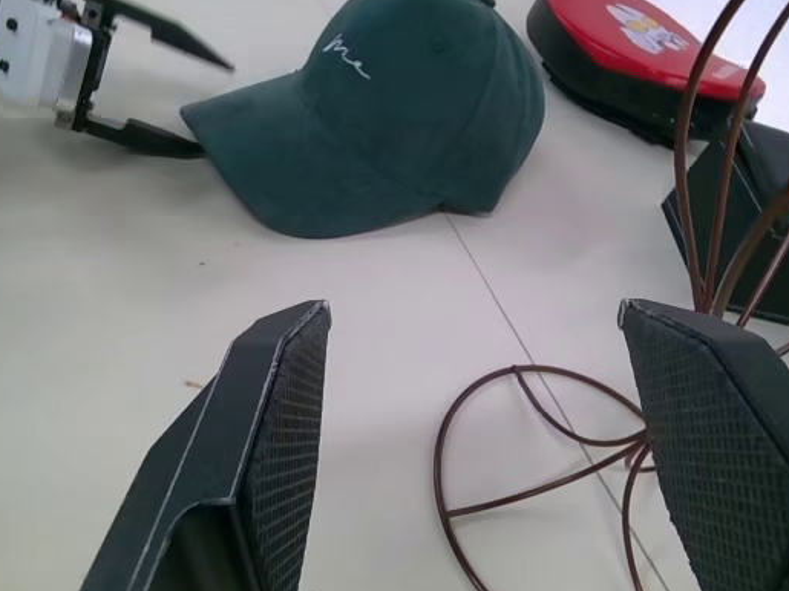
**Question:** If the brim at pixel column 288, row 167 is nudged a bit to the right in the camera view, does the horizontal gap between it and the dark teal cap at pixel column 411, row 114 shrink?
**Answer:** yes

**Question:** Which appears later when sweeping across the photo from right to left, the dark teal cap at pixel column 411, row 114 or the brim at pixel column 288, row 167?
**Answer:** the brim

